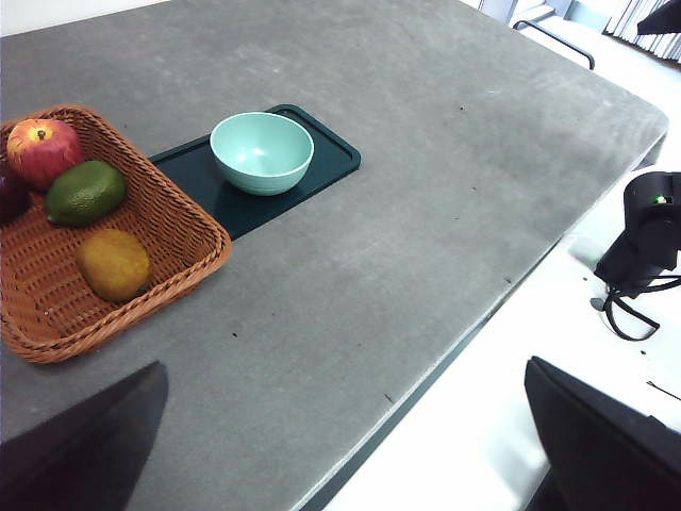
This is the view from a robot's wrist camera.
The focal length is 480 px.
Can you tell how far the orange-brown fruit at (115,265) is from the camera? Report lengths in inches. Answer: I'd say 16.9 inches.
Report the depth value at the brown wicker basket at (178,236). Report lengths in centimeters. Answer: Around 49.2 centimeters.
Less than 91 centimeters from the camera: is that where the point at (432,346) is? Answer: Yes
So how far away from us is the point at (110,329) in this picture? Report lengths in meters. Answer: Around 0.387 meters.
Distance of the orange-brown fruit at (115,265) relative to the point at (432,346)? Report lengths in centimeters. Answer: Roughly 31.1 centimeters.
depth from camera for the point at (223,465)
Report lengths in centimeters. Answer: Somewhere near 39.0 centimeters.
